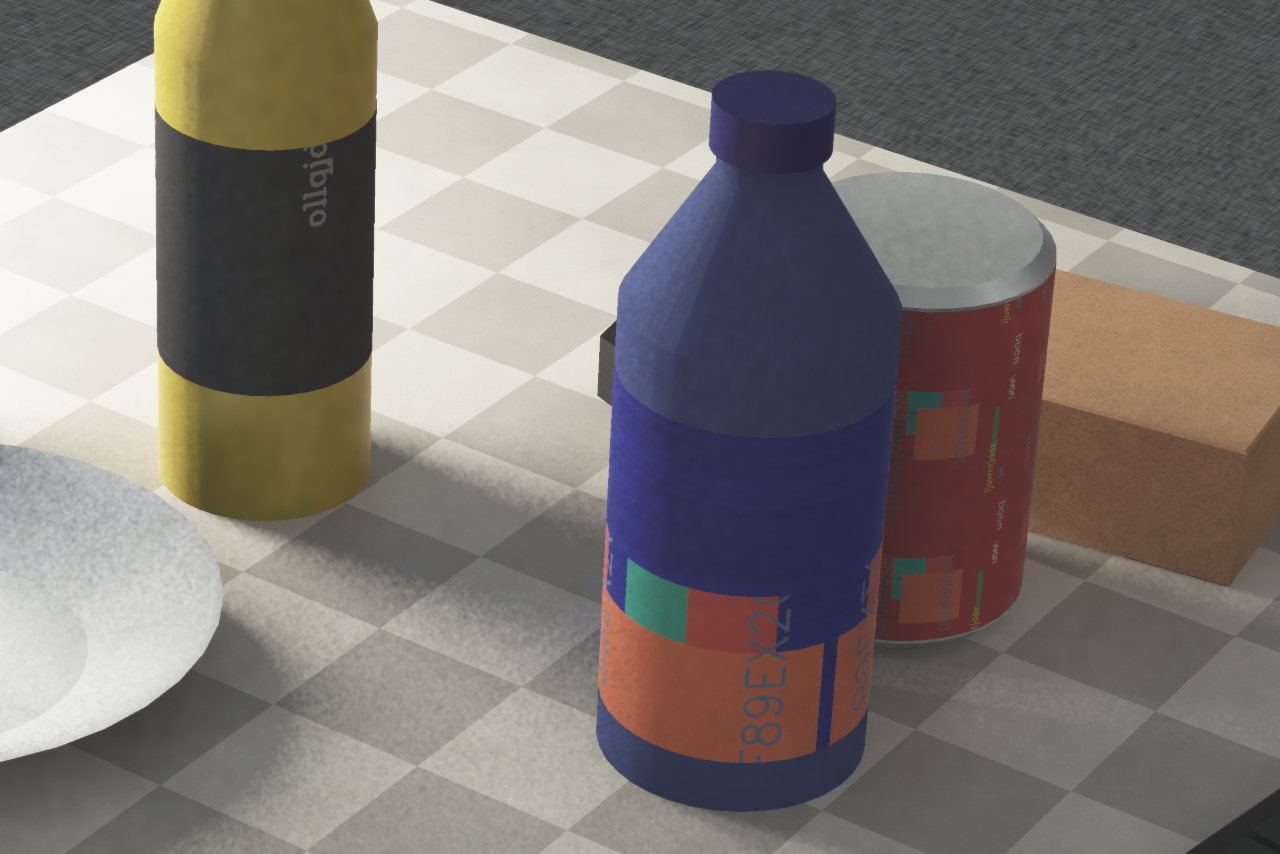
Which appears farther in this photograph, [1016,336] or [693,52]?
[693,52]

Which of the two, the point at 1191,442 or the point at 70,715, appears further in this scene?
the point at 1191,442

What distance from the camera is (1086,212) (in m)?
2.999

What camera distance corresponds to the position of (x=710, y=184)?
104.7cm

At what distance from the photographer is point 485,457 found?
1249 millimetres

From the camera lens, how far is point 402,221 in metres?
1.374

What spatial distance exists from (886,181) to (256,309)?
0.174 meters

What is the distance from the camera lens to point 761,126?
102.8 cm

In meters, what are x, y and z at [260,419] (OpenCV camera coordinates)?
(-0.104, -0.002, 1.196)

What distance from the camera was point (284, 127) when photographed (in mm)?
1153

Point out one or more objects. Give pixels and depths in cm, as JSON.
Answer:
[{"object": "box", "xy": [1157, 430], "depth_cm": 119.3}]

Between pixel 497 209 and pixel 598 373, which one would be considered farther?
pixel 497 209

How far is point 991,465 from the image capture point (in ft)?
3.761

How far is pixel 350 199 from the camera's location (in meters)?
1.176

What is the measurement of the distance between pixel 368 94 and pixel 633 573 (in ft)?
0.553

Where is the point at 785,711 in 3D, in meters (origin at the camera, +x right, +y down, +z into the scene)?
(0.036, 0.071, 1.088)

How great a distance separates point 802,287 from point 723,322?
2.1cm

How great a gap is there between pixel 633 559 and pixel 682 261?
0.266ft
